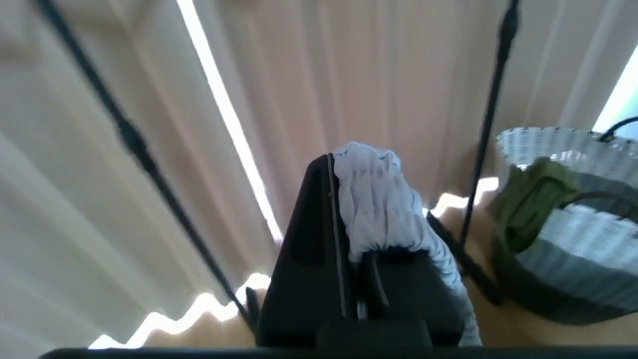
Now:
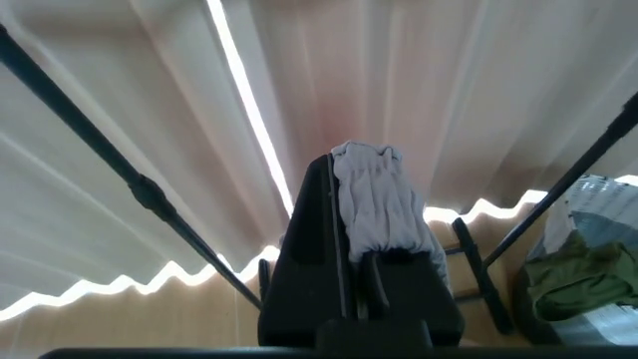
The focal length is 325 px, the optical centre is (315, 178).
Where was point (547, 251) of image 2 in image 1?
[500, 192]
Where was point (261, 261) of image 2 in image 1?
[248, 290]
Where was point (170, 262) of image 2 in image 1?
[151, 314]
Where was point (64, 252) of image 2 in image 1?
[35, 299]
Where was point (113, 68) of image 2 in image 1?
[99, 60]
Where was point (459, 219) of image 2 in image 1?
[429, 213]
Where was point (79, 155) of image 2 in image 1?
[63, 157]
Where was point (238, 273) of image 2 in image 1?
[225, 305]
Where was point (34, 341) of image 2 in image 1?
out of view
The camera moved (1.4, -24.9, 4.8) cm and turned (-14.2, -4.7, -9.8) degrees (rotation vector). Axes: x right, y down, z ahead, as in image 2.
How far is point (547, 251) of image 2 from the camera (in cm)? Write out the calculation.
In image 1: (500, 192)
Lens distortion: small
With the camera's turn undone = (500, 192) rotated by (14.2, 4.7, 9.8) degrees = (540, 146)
Parallax in y = 146 - 251 = -105 px
Pixels from centre = 146 - 178 = -32 px
Depth = (focal length * move down - pixels from centre * move ahead) / parallax = (325 * (-24.9) - (-32) * 4.8) / (-105) = (-8092.5 - (-153.6)) / (-105) = -7938.9 / (-105) = 75.6 cm
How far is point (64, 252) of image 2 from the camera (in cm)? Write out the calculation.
In image 1: (35, 299)
Lens distortion: small
With the camera's turn undone = (35, 299) rotated by (14.2, 4.7, 9.8) degrees = (80, 168)
Parallax in y = 168 - 252 = -84 px
Pixels from centre = 168 - 178 = -10 px
Depth = (focal length * move down - pixels from centre * move ahead) / parallax = (325 * (-24.9) - (-10) * 4.8) / (-84) = (-8092.5 - (-48)) / (-84) = -8044.5 / (-84) = 95.8 cm
